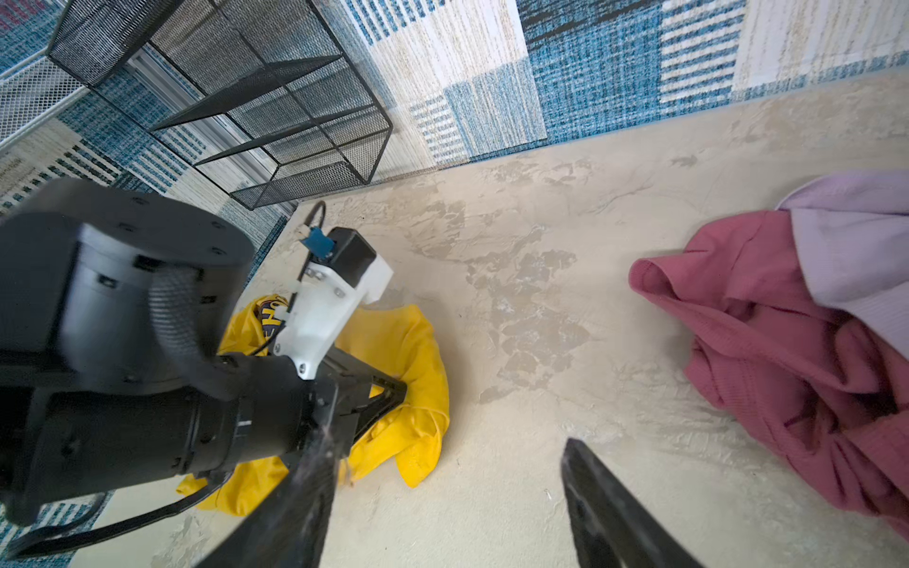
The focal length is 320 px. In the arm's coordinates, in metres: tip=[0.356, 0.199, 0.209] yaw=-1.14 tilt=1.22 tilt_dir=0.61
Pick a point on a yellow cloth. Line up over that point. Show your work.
Yellow cloth: at (412, 350)
Where the gripper would land: (568, 523)
Offset right in the picture ~ -0.105 m
Offset up in the picture ~ 0.129 m
Picture right, in the arm's axes = (cos(yaw), sin(yaw)) = (cos(-1.14), sin(-1.14)) = (0.418, -0.909)
Picture up, in the arm's axes = (-sin(yaw), cos(yaw)) = (0.909, 0.418)
Move = offset right * picture right + offset up * picture up = -0.105 * (0.418, -0.909) + 0.129 * (0.909, 0.418) = (0.073, 0.149) m
Goal = tip + move = (0.356, 0.199) + (0.073, 0.149) = (0.429, 0.348) m
Length of the move = sqrt(0.073**2 + 0.149**2) = 0.166 m
Lined up already (within 0.02 m)? 0.166 >= 0.02, so no
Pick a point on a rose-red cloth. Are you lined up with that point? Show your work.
Rose-red cloth: at (790, 363)
Where the gripper would land: (568, 523)
Offset right in the picture ~ 0.143 m
Offset up in the picture ~ 0.055 m
Picture right, in the arm's axes = (cos(yaw), sin(yaw)) = (cos(-1.14), sin(-1.14)) = (0.418, -0.909)
Picture up, in the arm's axes = (-sin(yaw), cos(yaw)) = (0.909, 0.418)
Move = offset right * picture right + offset up * picture up = 0.143 * (0.418, -0.909) + 0.055 * (0.909, 0.418) = (0.110, -0.107) m
Goal = tip + move = (0.356, 0.199) + (0.110, -0.107) = (0.466, 0.092) m
Length of the move = sqrt(0.110**2 + (-0.107)**2) = 0.153 m
Lined up (within 0.02 m)? 0.153 >= 0.02, so no
